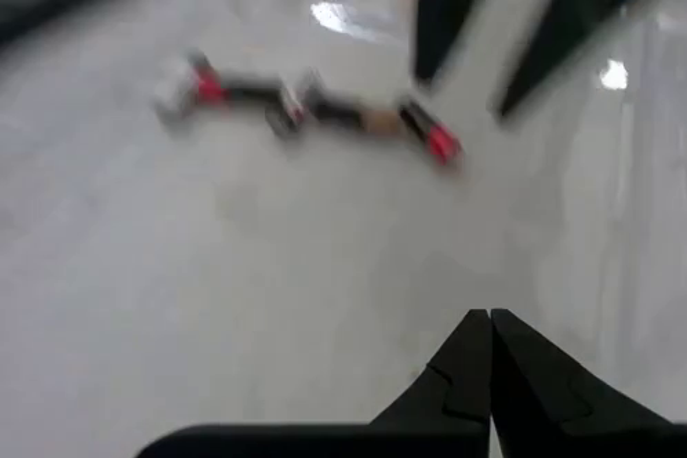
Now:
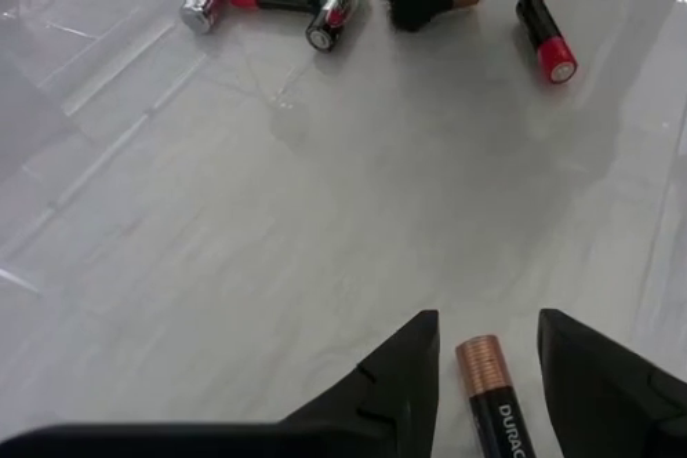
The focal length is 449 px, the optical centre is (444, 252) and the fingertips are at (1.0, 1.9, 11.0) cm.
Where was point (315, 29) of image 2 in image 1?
[278, 122]
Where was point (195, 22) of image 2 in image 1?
[166, 114]
